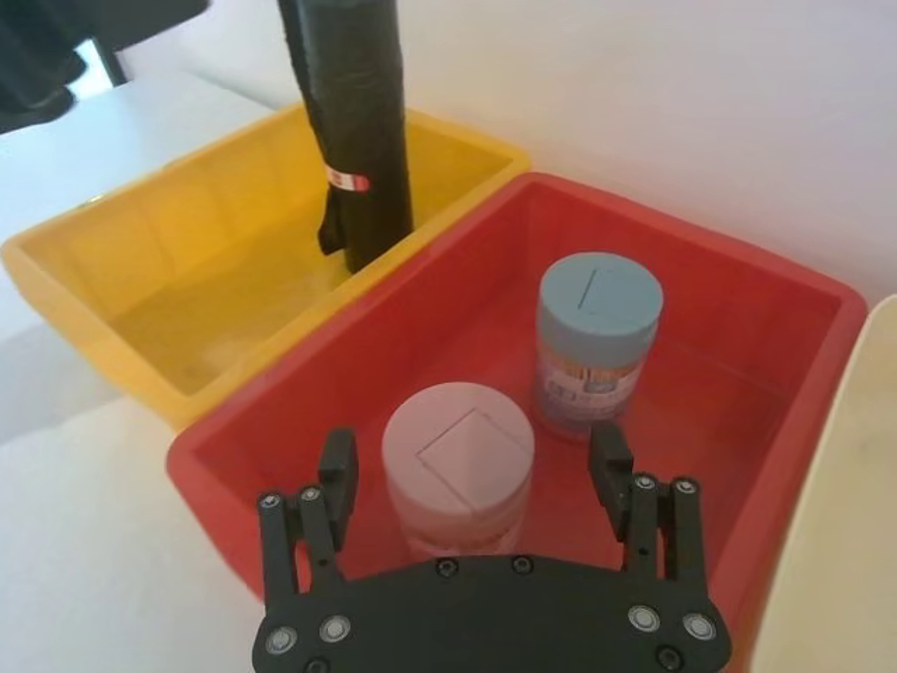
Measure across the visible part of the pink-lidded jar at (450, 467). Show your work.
Actual size ≈ 4.6 cm
Edges: (384, 467), (533, 467)
Apparent size = 533 - 384 = 149 px
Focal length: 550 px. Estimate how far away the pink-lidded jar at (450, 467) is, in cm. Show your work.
Distance = focal length · actual size / apparent size = 550 · 4.6 / 149 = 17.0 cm
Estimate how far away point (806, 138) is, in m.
0.250
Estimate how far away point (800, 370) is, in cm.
26.1
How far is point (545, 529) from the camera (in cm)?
24.0
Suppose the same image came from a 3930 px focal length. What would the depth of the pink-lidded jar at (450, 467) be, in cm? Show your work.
Distance = focal length · actual size / apparent size = 3930 · 4.6 / 149 = 121.3 cm
